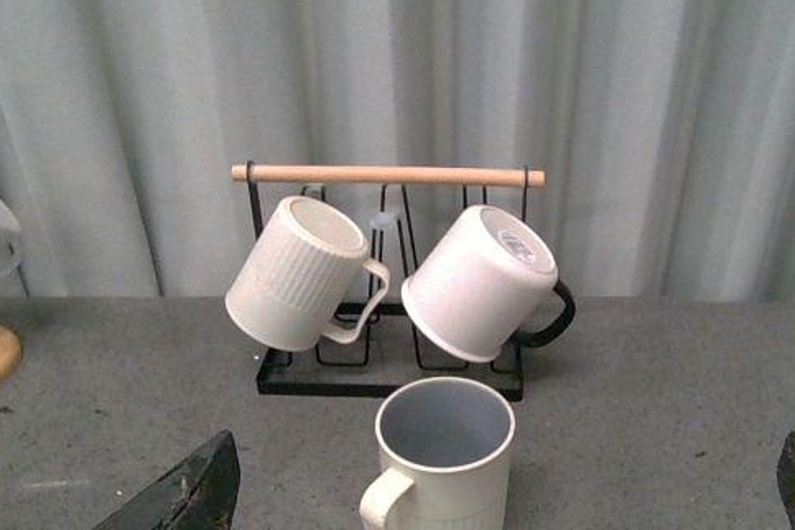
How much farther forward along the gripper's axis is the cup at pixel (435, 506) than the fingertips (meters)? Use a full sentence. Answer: The forward distance from the fingertips along the gripper's axis to the cup at pixel (435, 506) is 0.186 m.
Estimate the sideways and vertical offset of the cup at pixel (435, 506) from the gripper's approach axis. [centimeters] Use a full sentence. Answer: To center the cup at pixel (435, 506) on the tool axis, the gripper moves 1.3 cm left and 21.5 cm down.
